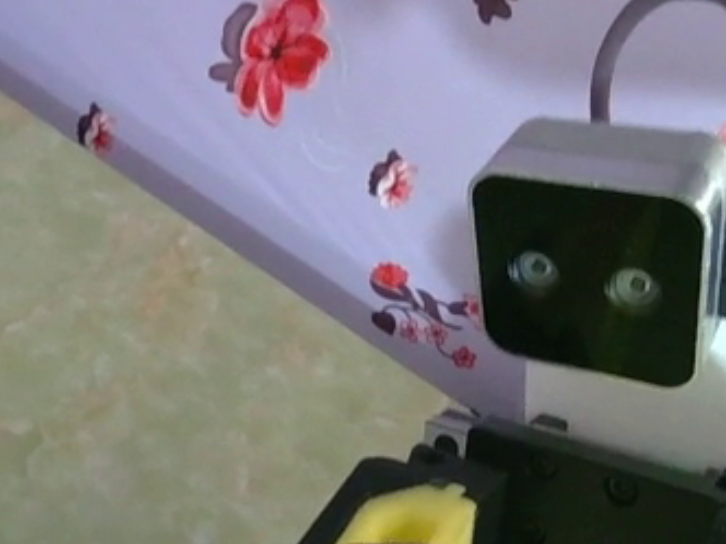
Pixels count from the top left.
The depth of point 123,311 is 0.560 m.
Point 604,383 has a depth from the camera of 0.173 m.
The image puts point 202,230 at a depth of 0.692 m.
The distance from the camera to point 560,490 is 0.168 m.
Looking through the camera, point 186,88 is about 0.727 m away.
